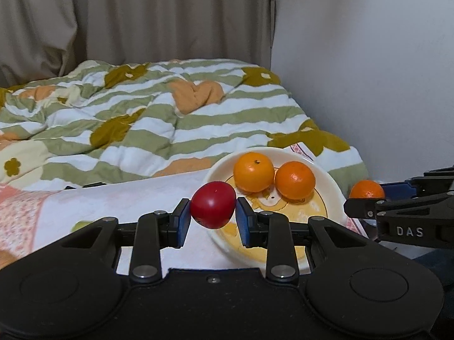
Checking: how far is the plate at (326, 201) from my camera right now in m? About 0.31 meters.
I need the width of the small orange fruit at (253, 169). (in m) About 0.06 meters.
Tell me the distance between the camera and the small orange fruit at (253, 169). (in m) About 0.31 meters.
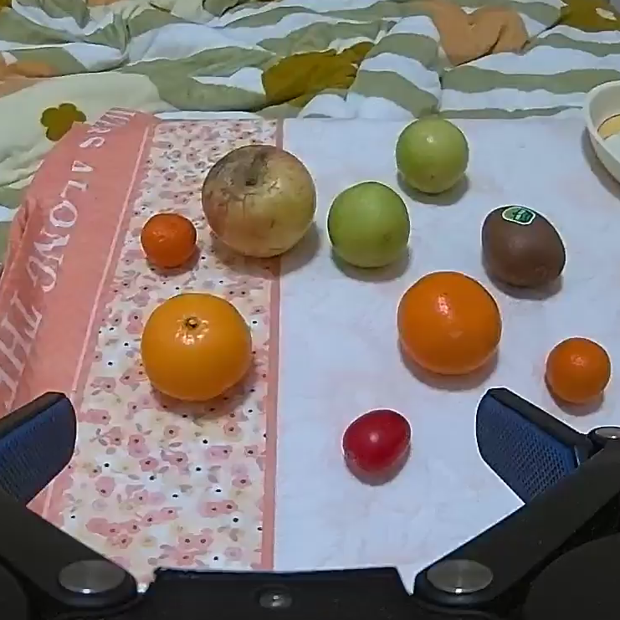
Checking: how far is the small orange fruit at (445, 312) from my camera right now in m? About 0.32 meters.
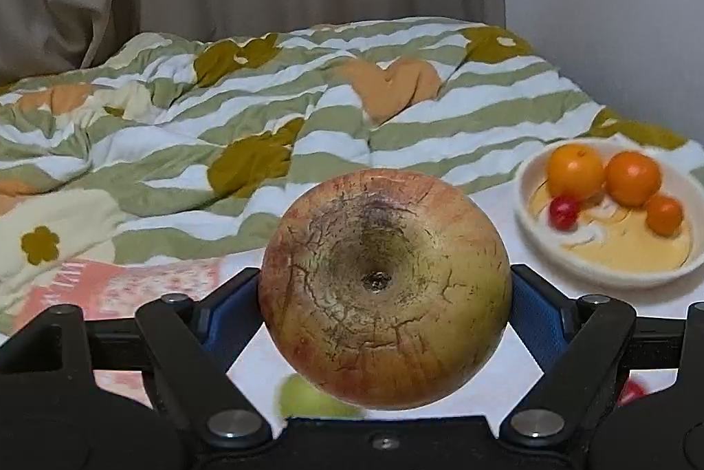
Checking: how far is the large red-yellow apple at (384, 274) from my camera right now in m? About 0.12 meters.
